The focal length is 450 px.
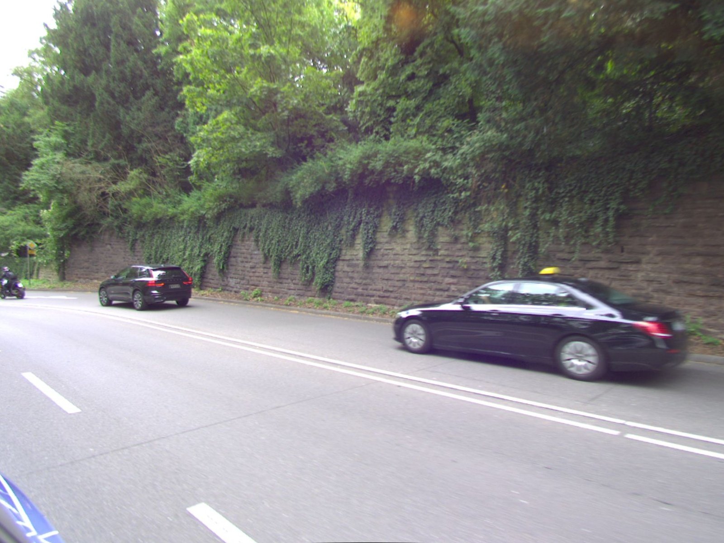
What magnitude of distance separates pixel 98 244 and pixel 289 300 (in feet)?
56.8

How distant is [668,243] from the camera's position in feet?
28.2

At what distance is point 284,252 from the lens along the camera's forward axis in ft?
56.9

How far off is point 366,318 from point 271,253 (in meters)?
6.27

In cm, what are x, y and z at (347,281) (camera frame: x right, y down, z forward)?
(-47, 32, 1504)

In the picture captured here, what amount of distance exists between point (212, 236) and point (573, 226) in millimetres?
16562

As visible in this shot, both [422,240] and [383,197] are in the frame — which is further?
[383,197]

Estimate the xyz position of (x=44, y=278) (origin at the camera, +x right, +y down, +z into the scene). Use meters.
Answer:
(-21.51, 0.46, 30.99)

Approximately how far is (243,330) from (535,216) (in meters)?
7.76

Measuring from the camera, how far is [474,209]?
1156 cm

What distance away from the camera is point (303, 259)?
16457mm

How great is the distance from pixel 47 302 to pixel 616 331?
79.5 ft

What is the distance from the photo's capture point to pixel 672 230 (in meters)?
8.58

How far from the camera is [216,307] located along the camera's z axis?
1759cm

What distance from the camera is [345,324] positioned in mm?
12539

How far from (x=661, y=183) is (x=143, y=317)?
15.0 metres

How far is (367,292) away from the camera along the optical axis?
14445 millimetres

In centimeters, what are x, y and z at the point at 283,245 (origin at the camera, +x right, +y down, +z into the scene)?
(-299, -97, 1738)

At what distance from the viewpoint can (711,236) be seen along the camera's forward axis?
8156 mm

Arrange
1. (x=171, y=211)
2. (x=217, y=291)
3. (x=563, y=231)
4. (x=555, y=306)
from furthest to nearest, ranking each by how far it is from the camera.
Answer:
(x=171, y=211)
(x=217, y=291)
(x=563, y=231)
(x=555, y=306)

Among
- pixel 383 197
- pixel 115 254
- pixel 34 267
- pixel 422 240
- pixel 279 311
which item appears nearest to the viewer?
pixel 422 240

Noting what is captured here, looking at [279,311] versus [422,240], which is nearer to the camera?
[422,240]

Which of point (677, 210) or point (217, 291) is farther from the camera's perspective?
point (217, 291)
